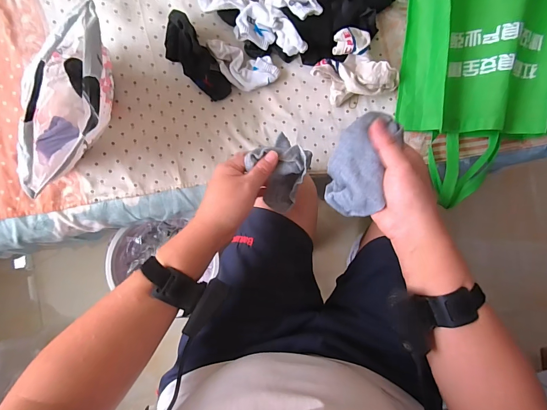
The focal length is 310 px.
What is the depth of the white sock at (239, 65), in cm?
59.4
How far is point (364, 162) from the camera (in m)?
0.355
